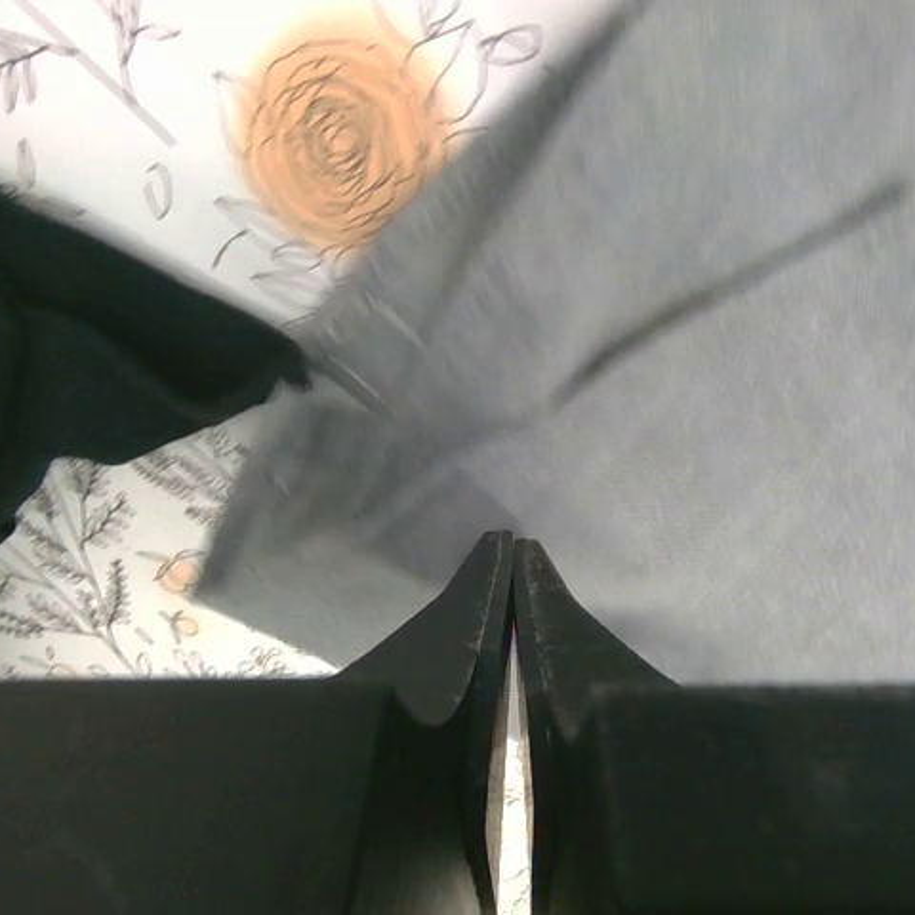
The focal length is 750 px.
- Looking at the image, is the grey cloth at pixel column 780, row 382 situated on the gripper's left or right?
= right
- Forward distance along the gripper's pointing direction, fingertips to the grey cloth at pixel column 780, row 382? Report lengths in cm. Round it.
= 4
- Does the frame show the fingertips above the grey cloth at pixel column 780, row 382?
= no
